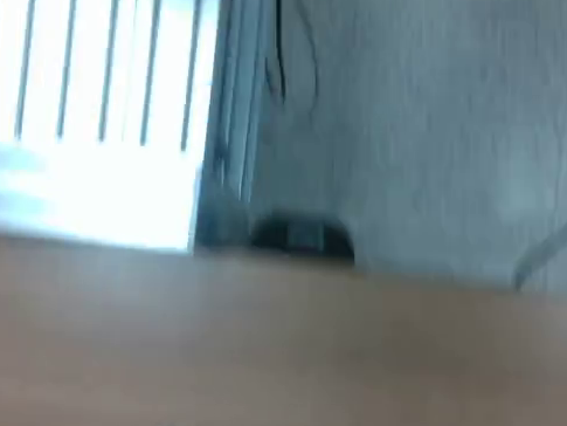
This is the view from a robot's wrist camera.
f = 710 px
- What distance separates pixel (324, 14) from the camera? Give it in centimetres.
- 139.2 cm.
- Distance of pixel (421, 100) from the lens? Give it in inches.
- 54.5 in.
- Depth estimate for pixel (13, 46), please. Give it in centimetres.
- 50.7 cm.
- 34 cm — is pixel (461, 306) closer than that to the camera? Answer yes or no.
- No.
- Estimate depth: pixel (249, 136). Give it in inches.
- 46.3 in.
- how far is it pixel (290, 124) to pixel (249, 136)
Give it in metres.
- 0.226 m.
